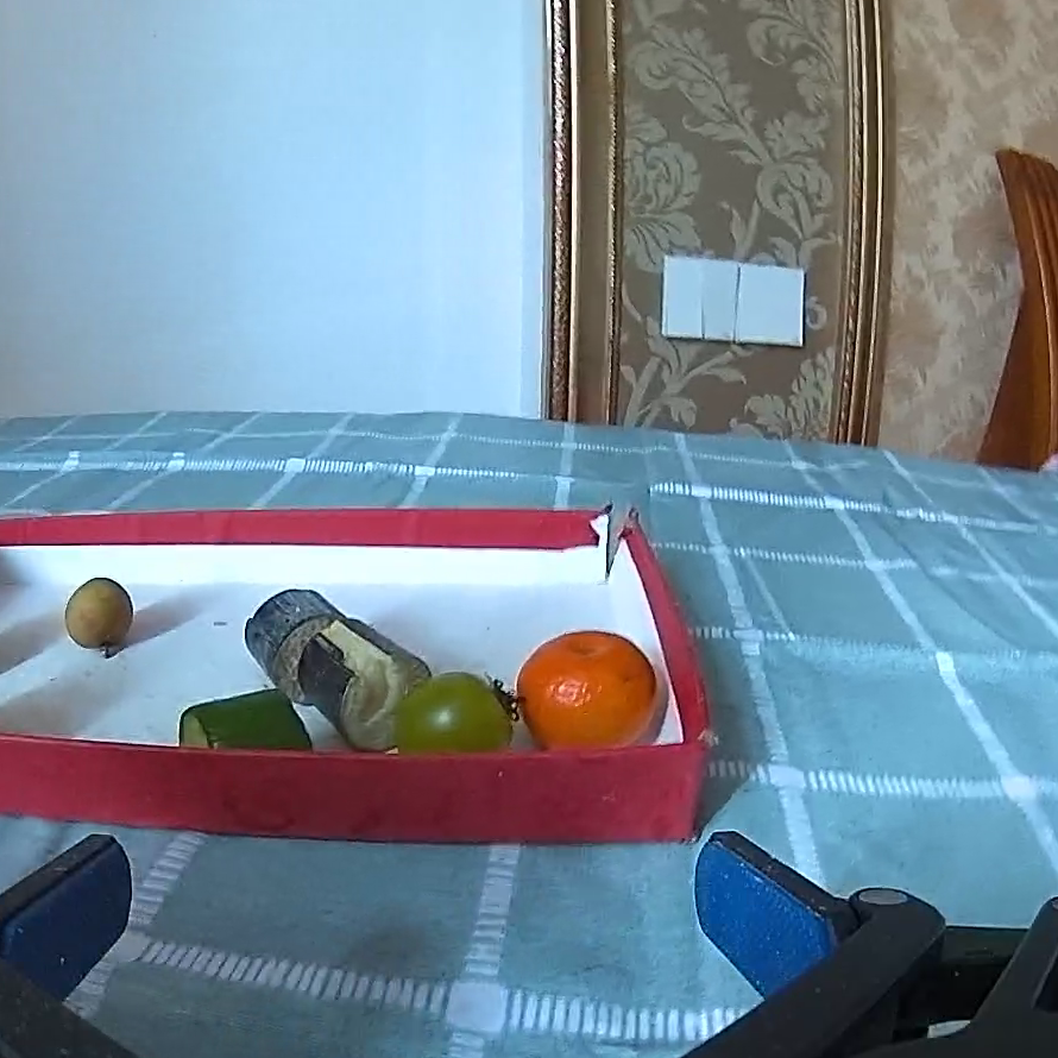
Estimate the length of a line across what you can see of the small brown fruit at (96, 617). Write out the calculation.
Real size ≈ 2.9 cm
Opposite edges: (86, 648), (110, 579)
Size in pixels = √((110 − 86)² + (648 − 579)²) = 73 px
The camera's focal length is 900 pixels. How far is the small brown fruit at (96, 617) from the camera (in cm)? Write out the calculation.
Distance from the camera = focal length × real size / size in pixels = 900 × 2.9 / 73 = 35.8 cm
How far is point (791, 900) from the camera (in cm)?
10.1
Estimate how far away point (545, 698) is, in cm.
27.3
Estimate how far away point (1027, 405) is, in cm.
90.2
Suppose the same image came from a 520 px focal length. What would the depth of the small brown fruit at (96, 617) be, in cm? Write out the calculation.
Distance from the camera = focal length × real size / size in pixels = 520 × 2.9 / 73 = 20.7 cm
